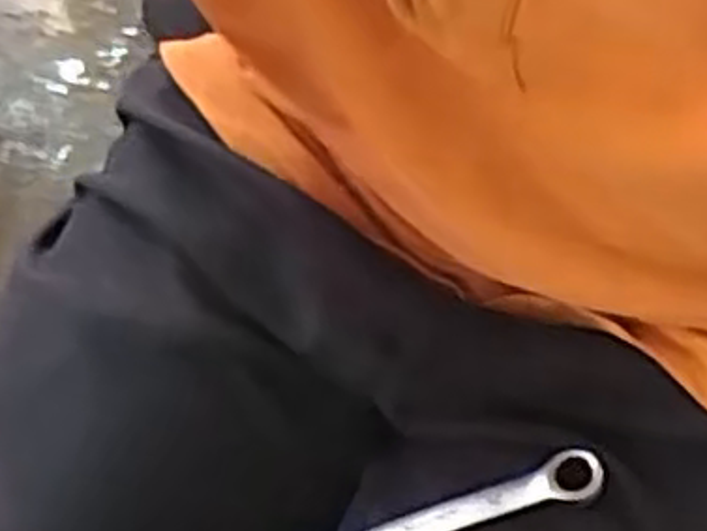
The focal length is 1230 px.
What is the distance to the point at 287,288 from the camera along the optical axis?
1.531 feet

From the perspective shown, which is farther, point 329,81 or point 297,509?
point 297,509

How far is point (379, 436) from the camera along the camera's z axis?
49.2cm

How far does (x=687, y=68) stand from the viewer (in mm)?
289

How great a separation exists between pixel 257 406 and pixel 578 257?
5.85 inches

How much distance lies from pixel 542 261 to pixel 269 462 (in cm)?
14.6

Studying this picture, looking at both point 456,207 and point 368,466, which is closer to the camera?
point 456,207

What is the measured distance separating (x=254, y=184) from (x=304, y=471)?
11.5 centimetres

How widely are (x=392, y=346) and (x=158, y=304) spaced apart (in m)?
0.09

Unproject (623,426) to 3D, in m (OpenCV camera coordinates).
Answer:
(0.094, 0.056, 0.428)

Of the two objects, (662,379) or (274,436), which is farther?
(274,436)

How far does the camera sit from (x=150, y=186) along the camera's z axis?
19.40 inches

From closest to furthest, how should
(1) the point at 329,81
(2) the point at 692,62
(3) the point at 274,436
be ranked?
(2) the point at 692,62
(1) the point at 329,81
(3) the point at 274,436

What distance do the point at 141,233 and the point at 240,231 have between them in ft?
0.13

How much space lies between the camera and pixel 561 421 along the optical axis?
0.43 metres

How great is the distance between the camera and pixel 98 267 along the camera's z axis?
0.48m

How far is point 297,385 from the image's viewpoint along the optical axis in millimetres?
480

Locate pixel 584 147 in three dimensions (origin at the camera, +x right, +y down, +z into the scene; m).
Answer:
(0.067, -0.034, 0.358)

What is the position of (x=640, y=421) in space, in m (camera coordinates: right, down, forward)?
(0.100, 0.054, 0.426)

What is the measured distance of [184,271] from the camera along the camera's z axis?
0.47 meters

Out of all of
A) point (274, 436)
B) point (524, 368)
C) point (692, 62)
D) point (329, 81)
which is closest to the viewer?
point (692, 62)

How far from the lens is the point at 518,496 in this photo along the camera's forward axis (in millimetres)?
431
